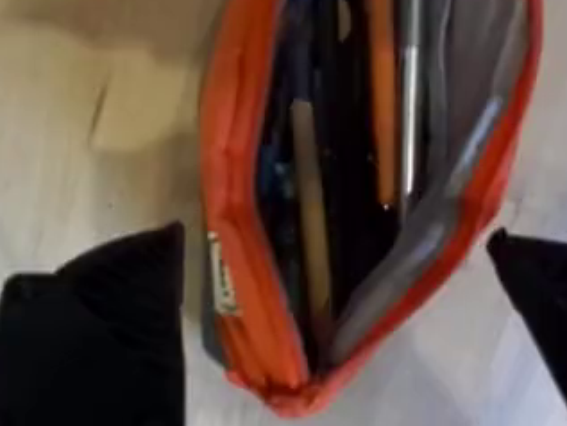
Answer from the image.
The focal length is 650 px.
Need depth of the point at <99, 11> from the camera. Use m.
0.305
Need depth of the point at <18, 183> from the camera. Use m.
0.313
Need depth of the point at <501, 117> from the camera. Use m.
0.243
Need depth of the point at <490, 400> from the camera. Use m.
0.356
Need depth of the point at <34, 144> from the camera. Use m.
0.311
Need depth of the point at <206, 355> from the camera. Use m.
0.337
